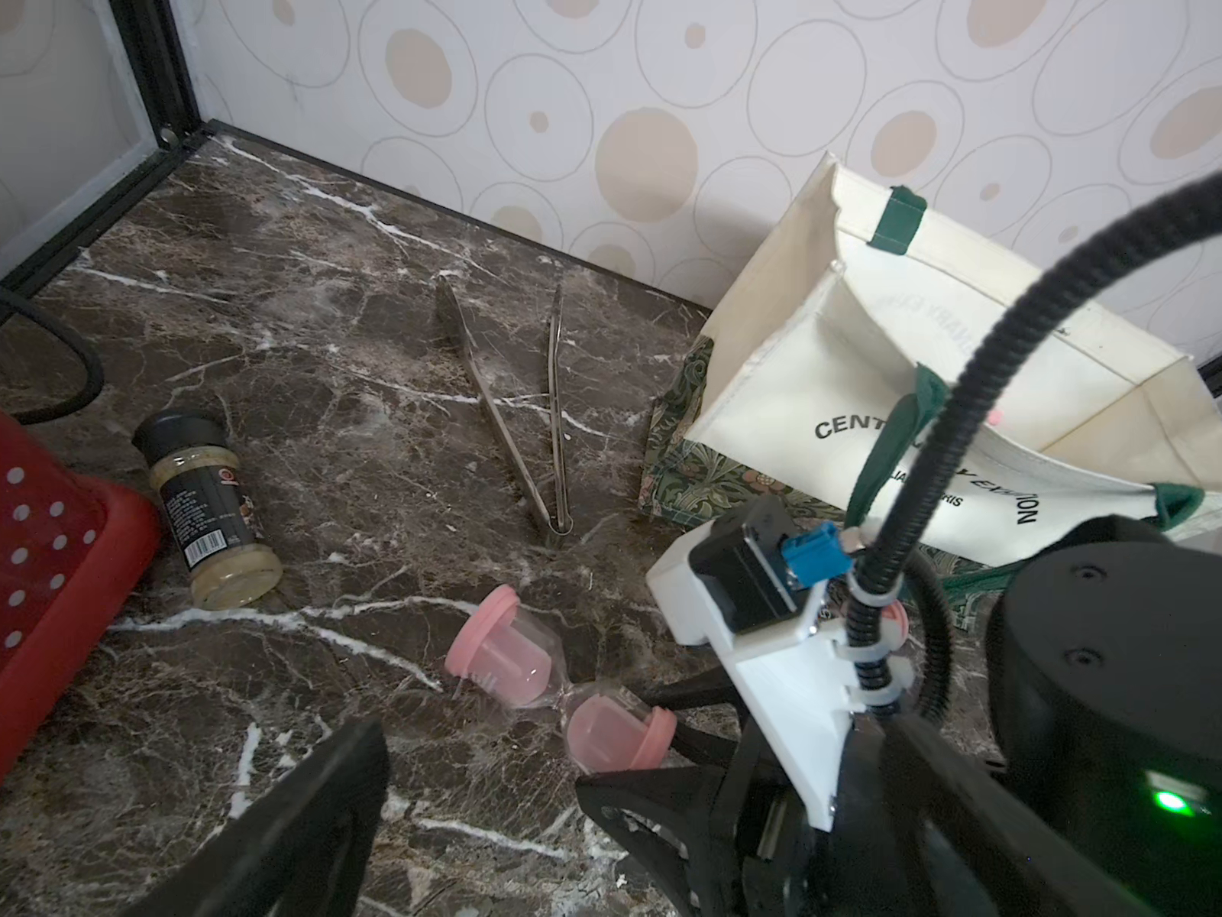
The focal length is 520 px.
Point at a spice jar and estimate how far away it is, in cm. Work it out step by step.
Location: (210, 509)
Edge pixels: (171, 409), (245, 605)
Size in pixels = sqrt((245 - 171)^2 + (605 - 409)^2) = 210 px
Real size: about 11.3 cm
Depth = focal length * real size / size in pixels = 520 * 11.3 / 210 = 28.0 cm
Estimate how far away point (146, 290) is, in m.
0.362
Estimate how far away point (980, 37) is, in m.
0.433
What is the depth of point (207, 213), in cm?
41.5
